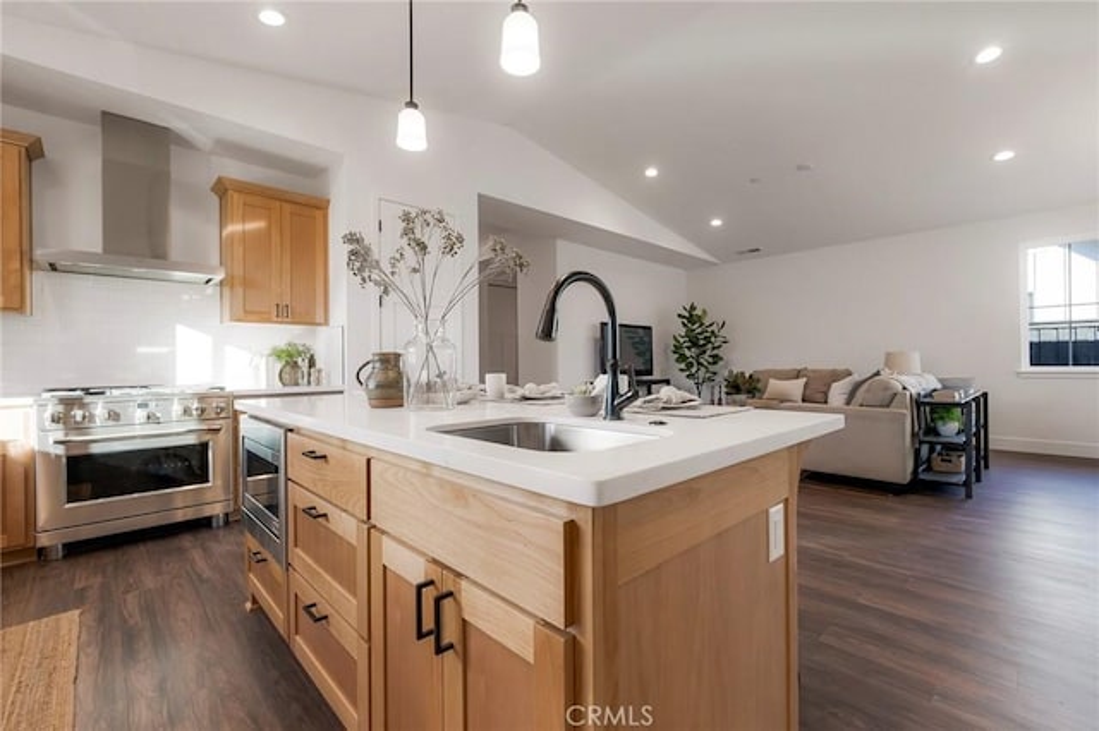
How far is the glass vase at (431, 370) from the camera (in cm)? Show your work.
Opposite edges: (431, 322), (432, 409)
True size ≈ 28.8 cm
Size in pixels = sqrt((432 - 431)^2 + (409 - 322)^2) = 87 px
Focal length ≈ 480 px
Distance from the camera = focal length * true size / size in pixels = 480 * 28.8 / 87 = 158.9 cm
